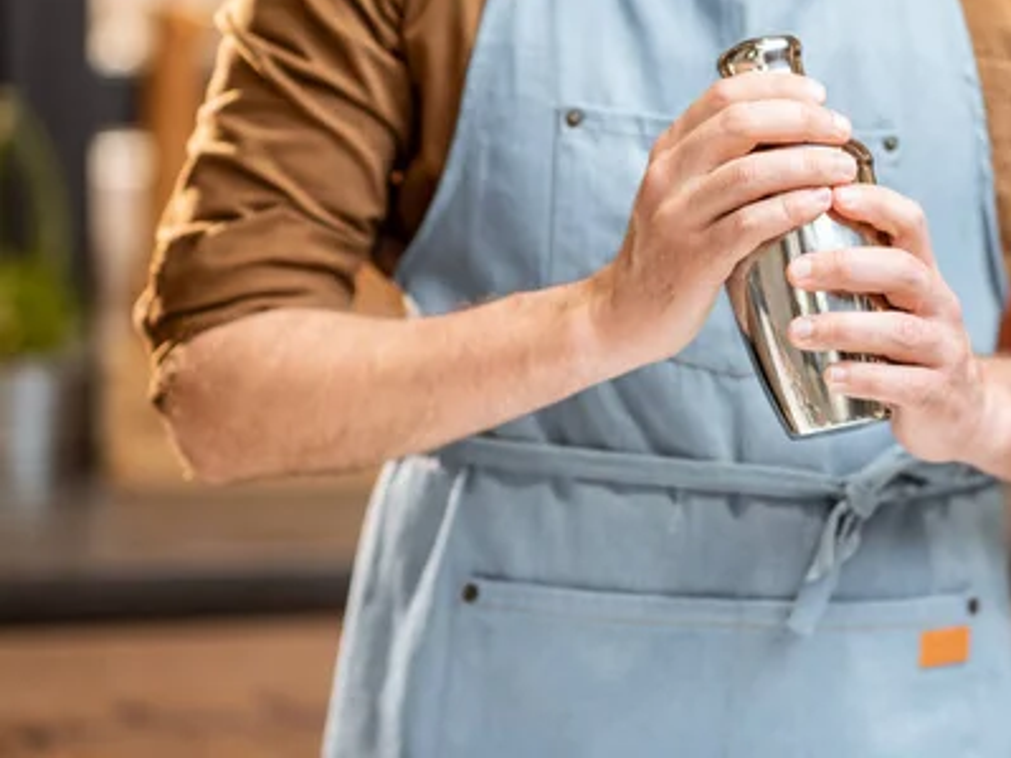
Prompt: In this image, is the stainless steel cocktail shaker narrower than 0.48 ft? Answer in JSON.
Response: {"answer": true}

Prompt: How long is the stainless steel cocktail shaker please, in feet? Answer in JSON.
Response: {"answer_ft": 0.6}

Prompt: How far off is the apron waist tie from whoever took this picture, in feet? Answer in JSON.
Response: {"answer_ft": 6.7}

Prompt: What's the camera depth reading for the stainless steel cocktail shaker, in feet? Answer in JSON.
Response: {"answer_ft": 5.9}

